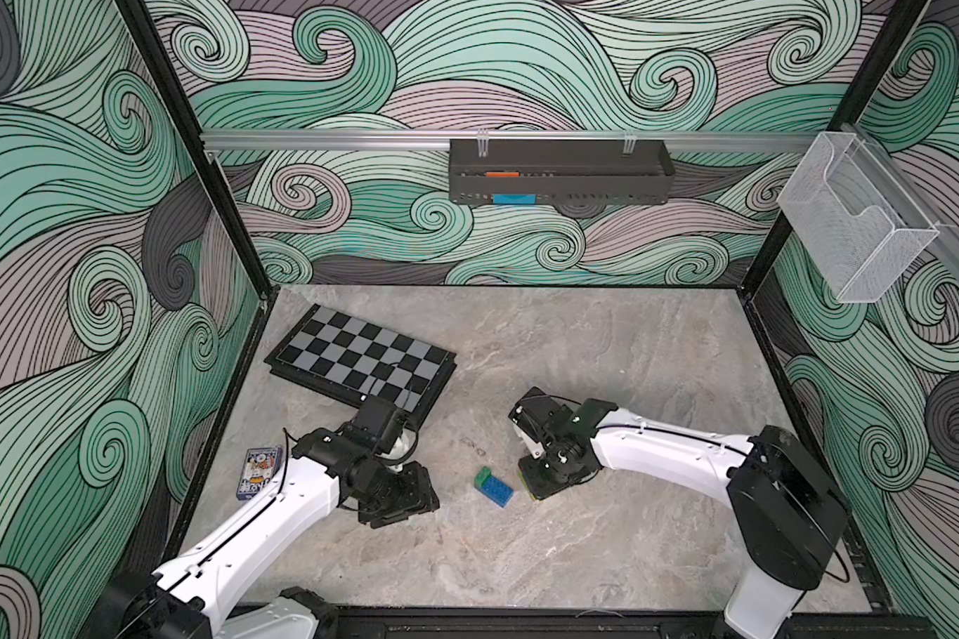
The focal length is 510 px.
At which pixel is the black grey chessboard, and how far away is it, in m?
(373, 369), 1.033 m
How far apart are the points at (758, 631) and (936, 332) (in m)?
0.528
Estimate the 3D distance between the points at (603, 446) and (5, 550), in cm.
71.2
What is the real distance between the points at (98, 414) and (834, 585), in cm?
115.2
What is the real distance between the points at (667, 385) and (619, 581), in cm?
40.6
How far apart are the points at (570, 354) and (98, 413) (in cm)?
83.7
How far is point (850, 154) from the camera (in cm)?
89.7
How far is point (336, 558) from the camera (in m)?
0.838
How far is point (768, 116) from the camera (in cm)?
95.1
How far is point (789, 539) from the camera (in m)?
0.453
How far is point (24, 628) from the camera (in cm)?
62.3
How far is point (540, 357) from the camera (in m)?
1.109
